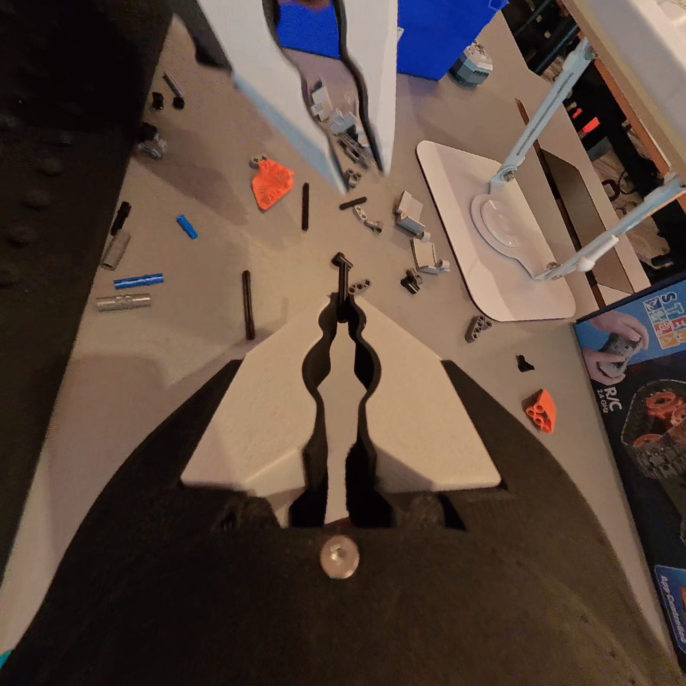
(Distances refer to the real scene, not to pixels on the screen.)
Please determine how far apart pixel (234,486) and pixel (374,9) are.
about 16.0 cm

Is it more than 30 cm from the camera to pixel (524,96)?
yes

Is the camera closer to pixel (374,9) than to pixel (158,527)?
no

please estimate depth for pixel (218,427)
about 7.5 cm

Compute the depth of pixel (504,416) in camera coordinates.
about 7.9 cm

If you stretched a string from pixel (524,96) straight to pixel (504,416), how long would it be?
about 73.9 cm

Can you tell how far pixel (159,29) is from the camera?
about 23.8 cm

